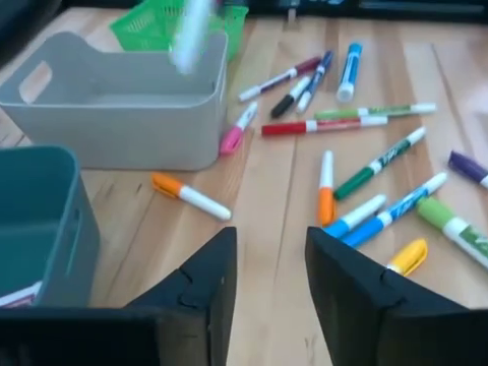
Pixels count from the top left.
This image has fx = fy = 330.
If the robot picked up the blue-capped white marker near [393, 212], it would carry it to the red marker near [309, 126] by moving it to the left in the frame.
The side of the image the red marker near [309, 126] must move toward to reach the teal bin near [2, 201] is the left.
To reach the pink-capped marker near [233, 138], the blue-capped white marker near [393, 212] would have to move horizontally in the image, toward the left.
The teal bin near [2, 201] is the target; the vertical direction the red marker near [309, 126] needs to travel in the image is down.
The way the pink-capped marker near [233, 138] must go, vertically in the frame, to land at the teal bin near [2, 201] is down.
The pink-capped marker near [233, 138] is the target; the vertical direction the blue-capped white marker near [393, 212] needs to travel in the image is up.
